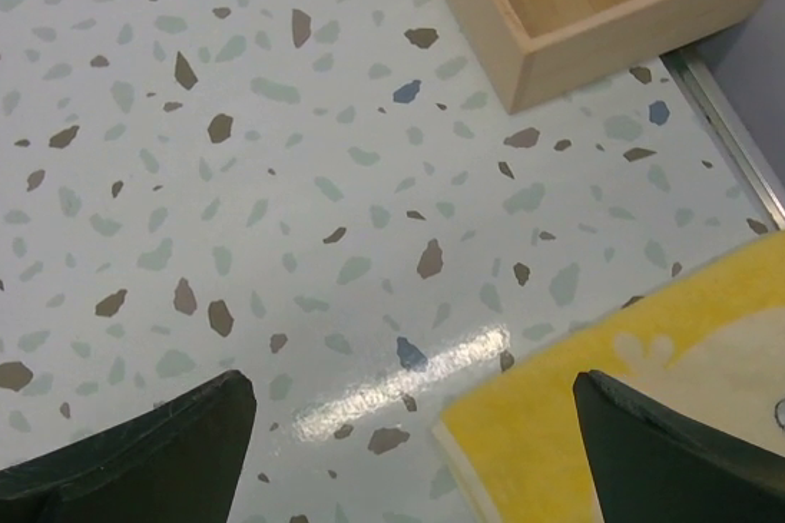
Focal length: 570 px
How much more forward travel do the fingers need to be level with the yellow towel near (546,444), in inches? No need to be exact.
2 inches from the fingertips.

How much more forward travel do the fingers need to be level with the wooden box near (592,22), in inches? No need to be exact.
8 inches from the fingertips.

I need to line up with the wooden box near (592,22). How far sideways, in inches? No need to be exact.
Just about 3 inches right.

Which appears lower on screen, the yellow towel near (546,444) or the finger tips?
The yellow towel near (546,444) is lower in the frame.

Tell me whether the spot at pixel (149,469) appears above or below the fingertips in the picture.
In the picture, the spot at pixel (149,469) is below the fingertips.

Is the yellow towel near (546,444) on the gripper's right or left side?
Confirmed: right.

